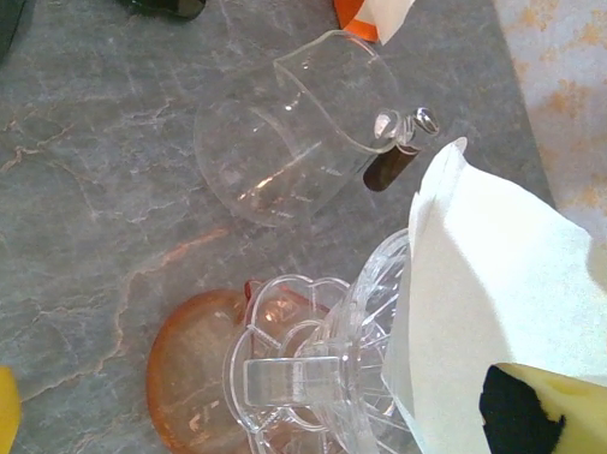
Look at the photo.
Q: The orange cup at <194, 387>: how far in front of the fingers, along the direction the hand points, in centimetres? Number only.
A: 13.8
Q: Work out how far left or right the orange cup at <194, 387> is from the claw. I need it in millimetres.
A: left by 31
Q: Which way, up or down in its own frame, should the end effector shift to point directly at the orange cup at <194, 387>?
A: down
